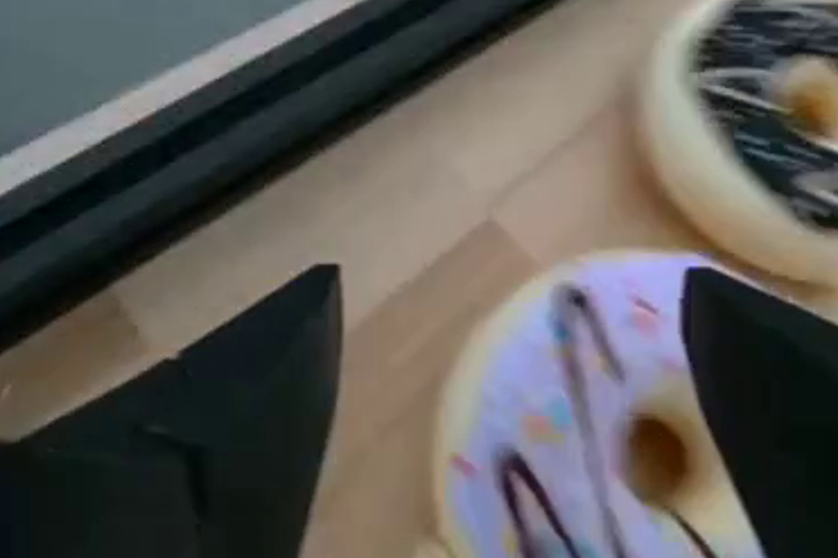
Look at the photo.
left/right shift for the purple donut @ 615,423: 0.017 meters right
